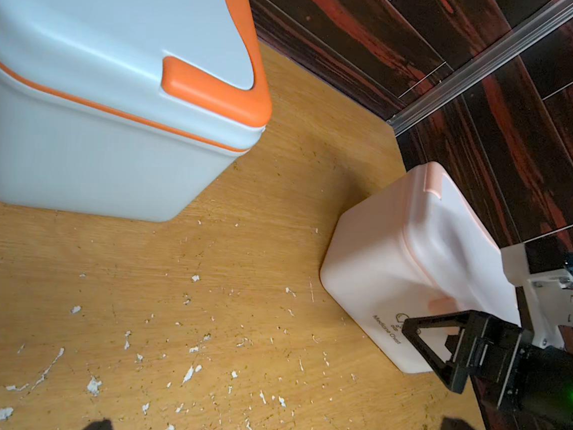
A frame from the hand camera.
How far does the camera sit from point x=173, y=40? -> Looks like 18.6 centimeters.
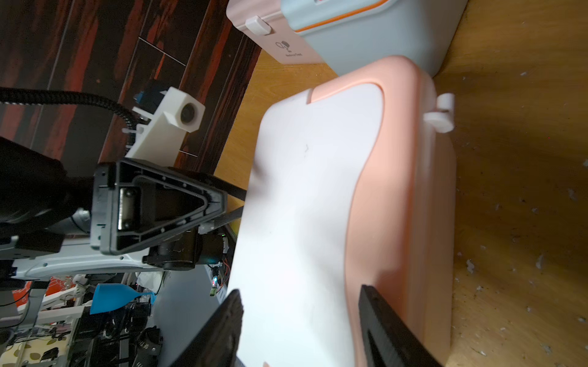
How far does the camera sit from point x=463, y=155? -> Looks like 21.4 centimeters.
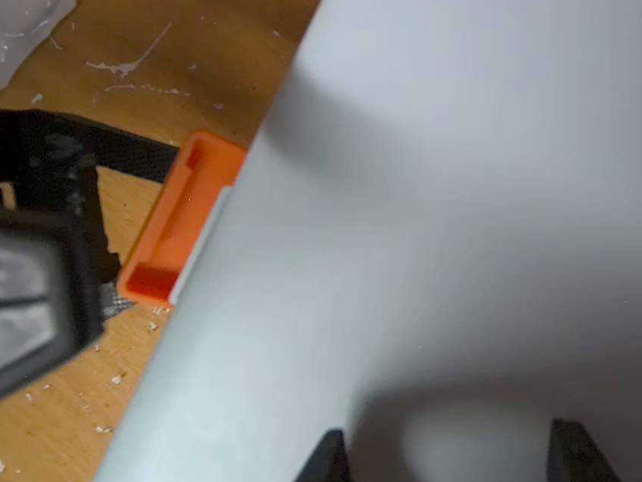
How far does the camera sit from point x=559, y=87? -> Looks like 8.7 centimeters.
